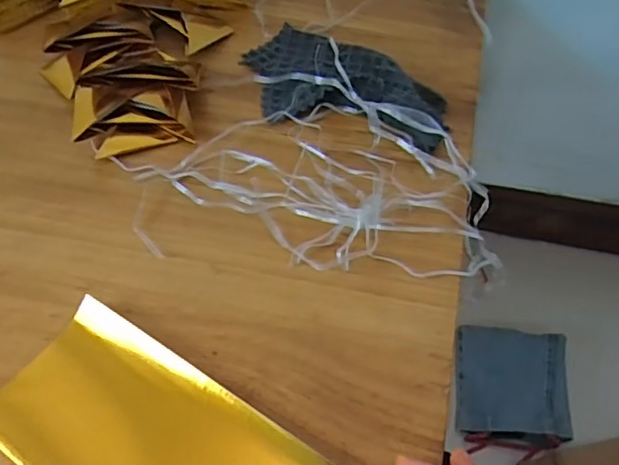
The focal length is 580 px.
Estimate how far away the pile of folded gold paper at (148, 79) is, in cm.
55.9
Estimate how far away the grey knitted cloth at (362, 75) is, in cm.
54.7
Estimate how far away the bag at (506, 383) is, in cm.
85.4
